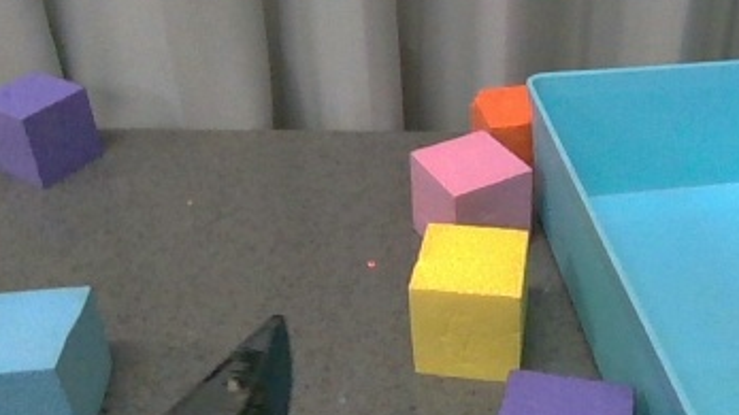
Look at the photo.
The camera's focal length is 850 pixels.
Does the end effector have to travel left to line up with the light-blue foam cube near column 24, row 373? Yep.
I'm the arm. In my wrist camera, how far is the light-blue foam cube near column 24, row 373 above or below where I'm pointing, in centimetres? Leave out the unit. Count up as positive. -21.9
With 11 cm more along my pointing direction, would I still be short of the light-blue foam cube near column 24, row 373? Yep.
